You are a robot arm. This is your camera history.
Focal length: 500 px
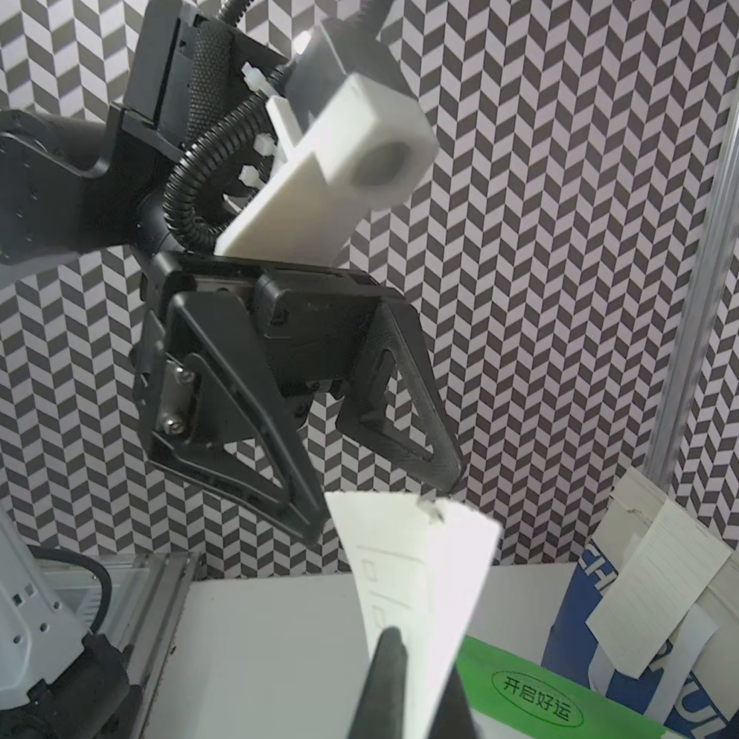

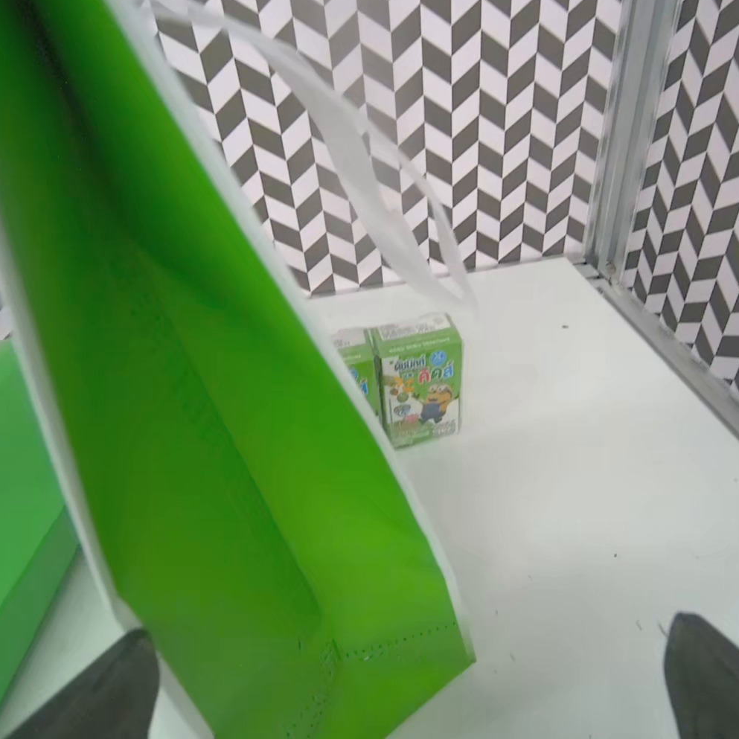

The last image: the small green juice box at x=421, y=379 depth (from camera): 302mm
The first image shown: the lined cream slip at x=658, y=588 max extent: 136mm
